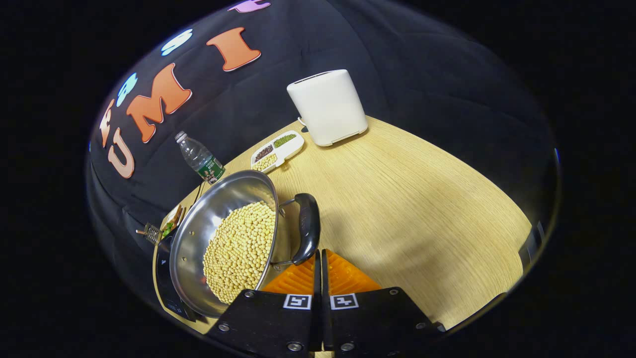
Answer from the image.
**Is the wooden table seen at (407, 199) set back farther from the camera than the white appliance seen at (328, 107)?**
No

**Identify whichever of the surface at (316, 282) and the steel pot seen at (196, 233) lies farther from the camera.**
The steel pot seen at (196, 233) is further away.

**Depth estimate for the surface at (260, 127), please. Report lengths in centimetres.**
Somewhere near 56 centimetres.

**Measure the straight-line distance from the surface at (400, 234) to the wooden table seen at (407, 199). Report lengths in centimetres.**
Just about 5 centimetres.

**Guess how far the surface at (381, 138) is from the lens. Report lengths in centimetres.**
Its depth is about 25 centimetres.

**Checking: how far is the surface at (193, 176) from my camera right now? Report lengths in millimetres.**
It's 535 millimetres away.

